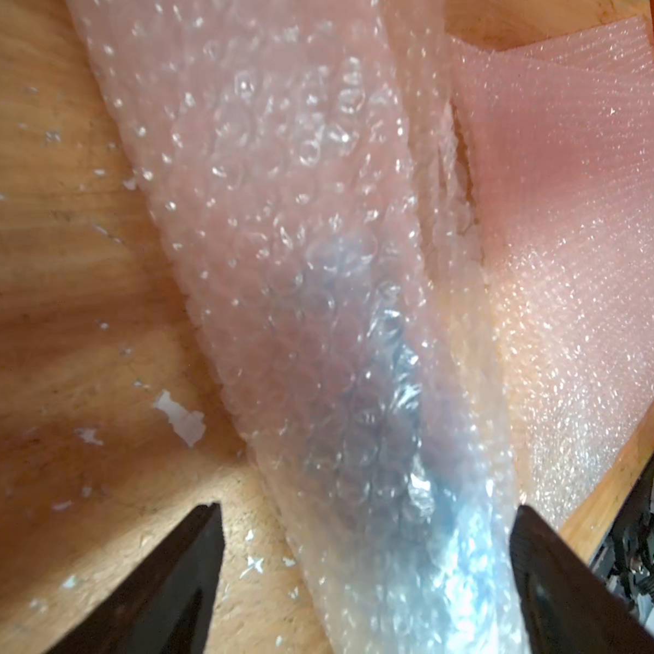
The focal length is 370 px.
sideways offset the bubble wrap at (266,107) vs gripper
1.1 inches to the left
Say the depth of the bubble wrap at (266,107).
3.9 inches
From the end effector's own viewpoint, up or down to point at the bubble wrap at (266,107)?
Up
